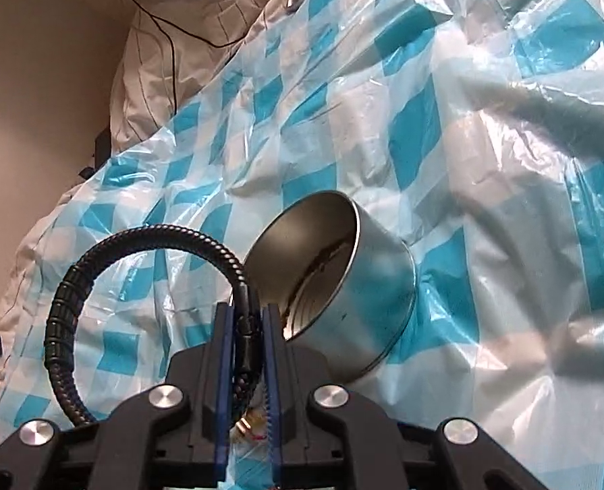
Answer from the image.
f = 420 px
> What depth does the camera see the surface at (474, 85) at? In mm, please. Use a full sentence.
The depth of the surface at (474, 85) is 194 millimeters.
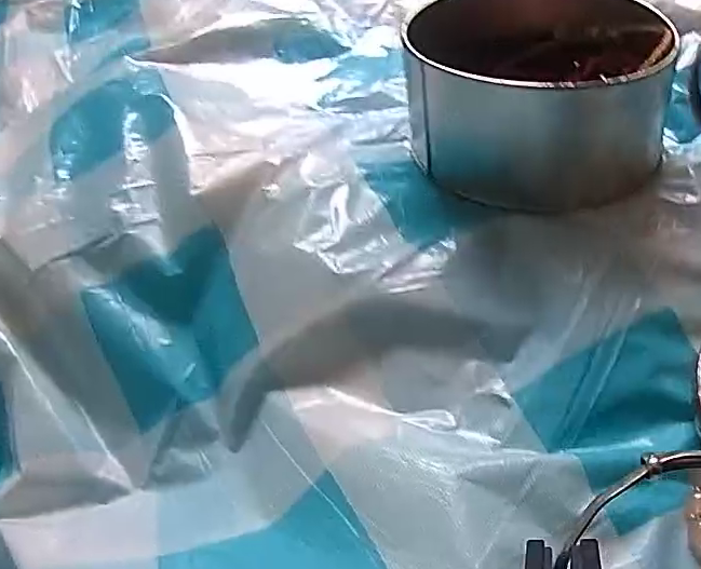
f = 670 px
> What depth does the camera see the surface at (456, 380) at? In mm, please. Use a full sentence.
The depth of the surface at (456, 380) is 184 millimeters.
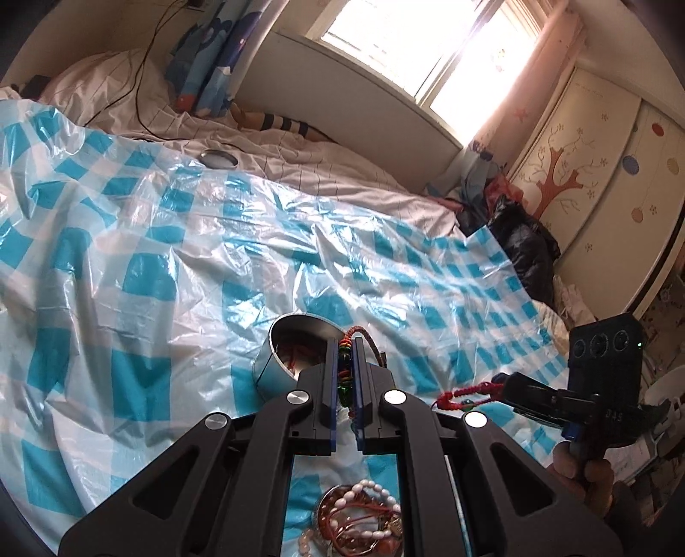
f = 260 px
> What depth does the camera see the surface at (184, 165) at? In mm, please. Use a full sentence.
The depth of the surface at (184, 165) is 438 millimeters.
